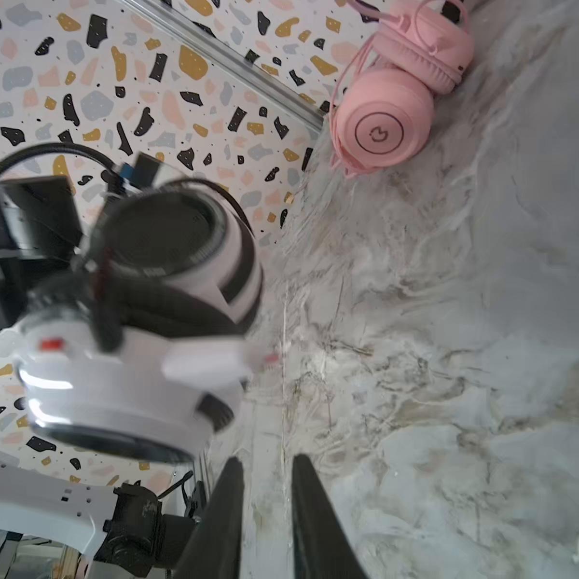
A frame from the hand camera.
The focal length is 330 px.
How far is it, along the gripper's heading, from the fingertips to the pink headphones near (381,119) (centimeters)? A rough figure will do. approximately 31 cm
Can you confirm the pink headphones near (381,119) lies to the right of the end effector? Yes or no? yes
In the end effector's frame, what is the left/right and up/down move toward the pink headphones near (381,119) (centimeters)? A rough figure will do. 12 cm right / 8 cm up
